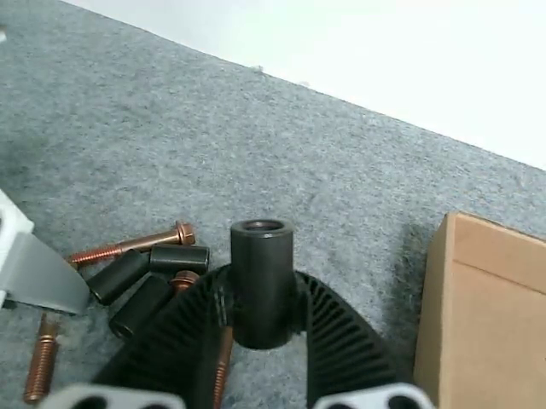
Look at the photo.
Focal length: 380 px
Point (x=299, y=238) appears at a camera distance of 27 cm.
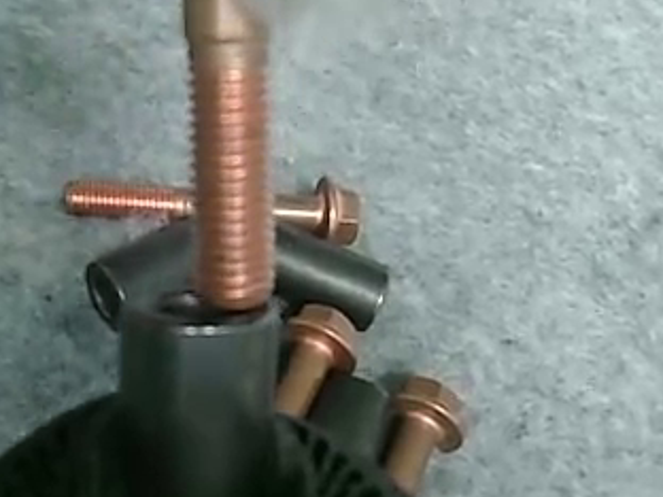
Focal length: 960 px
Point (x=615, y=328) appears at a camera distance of 26 cm.
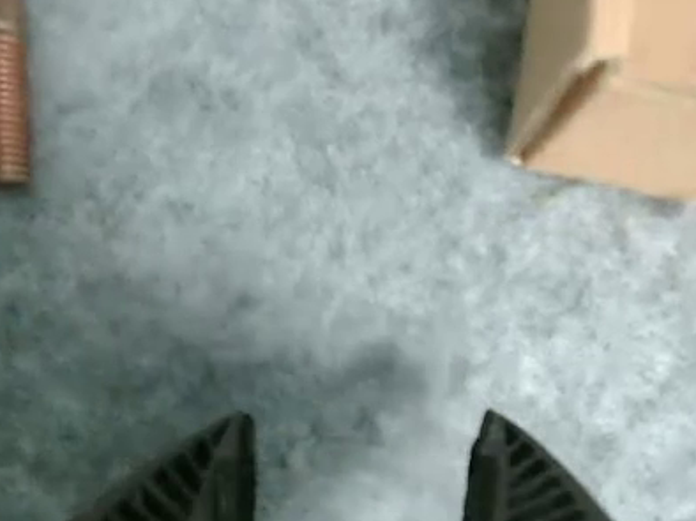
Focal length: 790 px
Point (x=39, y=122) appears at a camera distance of 14 cm.
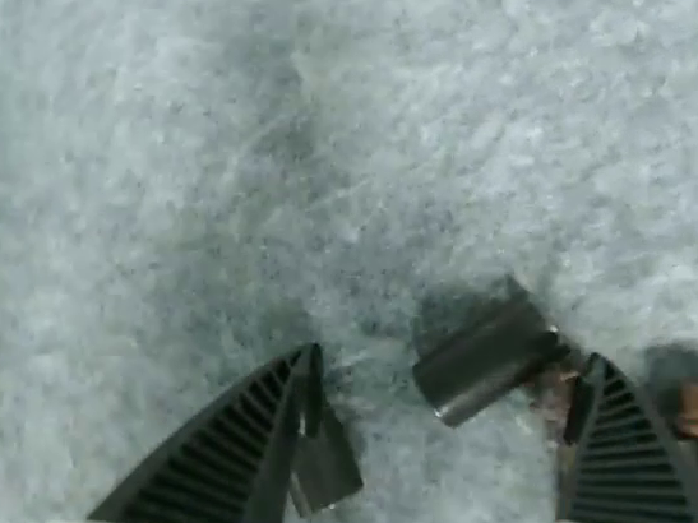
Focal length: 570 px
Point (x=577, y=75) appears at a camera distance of 14 cm.
